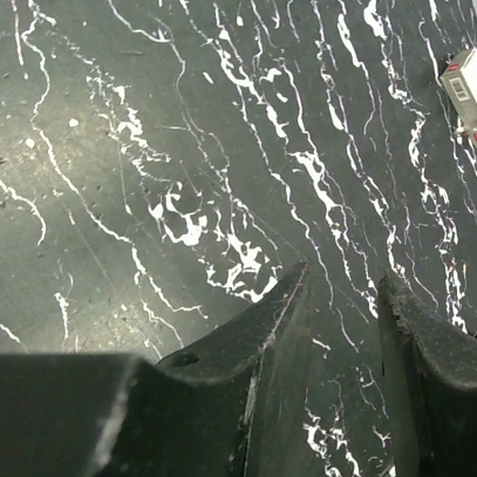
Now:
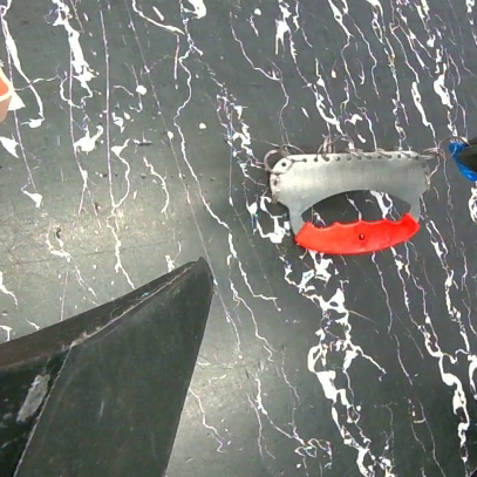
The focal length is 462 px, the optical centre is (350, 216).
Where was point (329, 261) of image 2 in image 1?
[258, 250]
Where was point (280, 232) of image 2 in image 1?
[196, 233]
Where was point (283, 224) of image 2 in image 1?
[197, 221]
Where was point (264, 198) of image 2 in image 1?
[170, 196]
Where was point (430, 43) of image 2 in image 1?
out of view
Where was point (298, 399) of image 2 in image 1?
hidden
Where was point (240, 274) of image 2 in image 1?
[154, 291]
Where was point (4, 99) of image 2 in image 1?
out of view
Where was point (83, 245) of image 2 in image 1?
out of view
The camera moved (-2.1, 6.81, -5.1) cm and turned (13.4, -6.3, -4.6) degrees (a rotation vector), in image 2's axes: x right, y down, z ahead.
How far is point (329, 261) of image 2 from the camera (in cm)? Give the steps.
Match in image 1: (258, 250)
Lens distortion: small
Corrected for the turn = (258, 250) rotated by (-13.4, 6.3, 4.6) degrees = (300, 355)
Parallax in y = 355 − 261 = 94 px
Pixels from centre = 355 − 216 = 139 px
Depth = (focal length × move down − pixels from centre × move ahead) / parallax = (462 × 6.81 − 139 × (-5.1)) / 94 = (3146.22 − (-708.9)) / 94 = 3855.12 / 94 = 41.0 cm
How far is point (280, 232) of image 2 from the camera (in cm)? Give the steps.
Match in image 1: (196, 233)
Lens distortion: small
Corrected for the turn = (196, 233) rotated by (-13.4, 6.3, 4.6) degrees = (241, 331)
Parallax in y = 331 − 232 = 99 px
Pixels from centre = 331 − 216 = 115 px
Depth = (focal length × move down − pixels from centre × move ahead) / parallax = (462 × 6.81 − 115 × (-5.1)) / 99 = (3146.22 − (-586.5)) / 99 = 3732.72 / 99 = 37.7 cm
